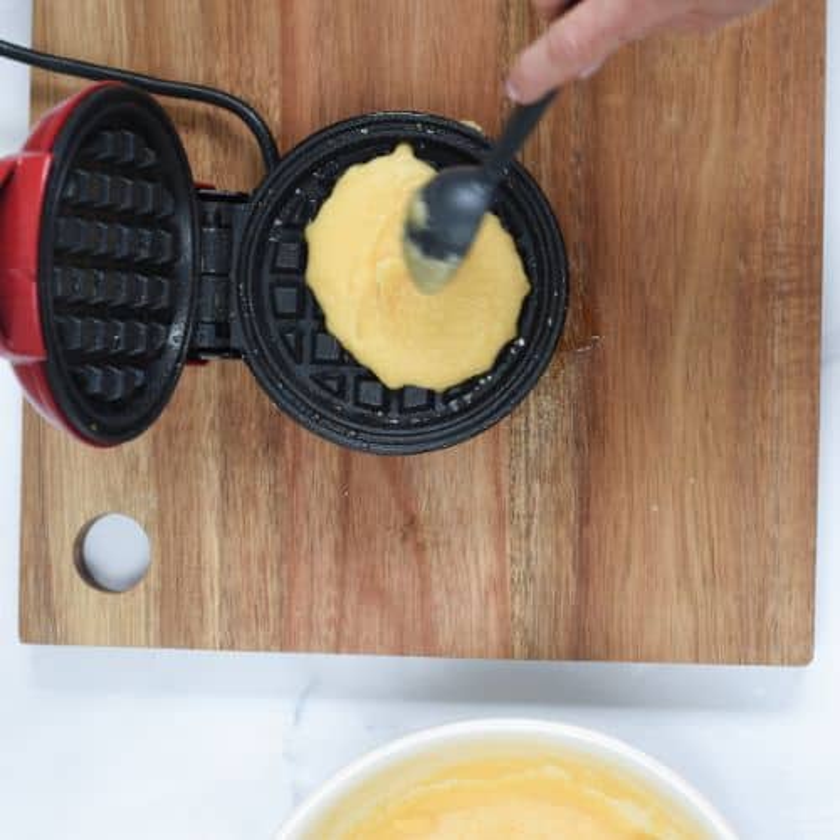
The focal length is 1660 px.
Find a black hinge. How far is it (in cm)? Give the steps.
Pixel: (217, 274)
Edges: (210, 358), (220, 192)
Apparent size = √((220 − 210)² + (358 − 192)²) = 166 px
Actual size ≈ 6.0 cm
Depth = focal length × actual size ÷ apparent size = 1660 × 6.0 ÷ 166 = 60.0 cm
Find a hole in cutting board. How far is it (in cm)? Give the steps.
Pixel: (113, 553)
Edges: (108, 592), (118, 513)
Apparent size = √((118 − 108)² + (592 − 513)²) = 80 px
Actual size ≈ 3.1 cm
Depth = focal length × actual size ÷ apparent size = 1660 × 3.1 ÷ 80 = 64.3 cm
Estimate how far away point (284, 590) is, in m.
0.632
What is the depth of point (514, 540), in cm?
62.9
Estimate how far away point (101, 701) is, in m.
0.672
